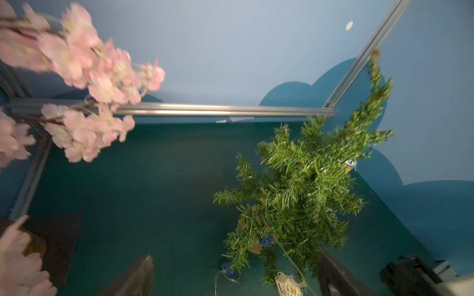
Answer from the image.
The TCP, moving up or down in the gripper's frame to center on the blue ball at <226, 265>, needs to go 30 centimeters down.
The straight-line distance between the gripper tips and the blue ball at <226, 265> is 35 centimeters.
